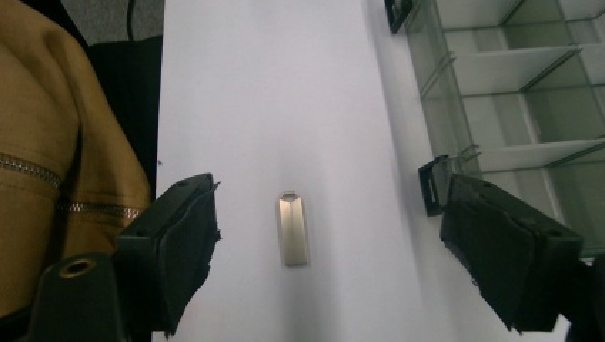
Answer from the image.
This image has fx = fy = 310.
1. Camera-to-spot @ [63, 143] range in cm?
around 19.6 cm
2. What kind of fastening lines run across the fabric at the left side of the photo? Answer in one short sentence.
Zippers with metallic teeth run across the fabric.
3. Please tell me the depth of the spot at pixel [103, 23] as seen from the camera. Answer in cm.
around 98.1 cm
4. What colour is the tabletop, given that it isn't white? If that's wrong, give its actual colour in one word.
White
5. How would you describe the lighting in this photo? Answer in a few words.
Dim and slightly uneven
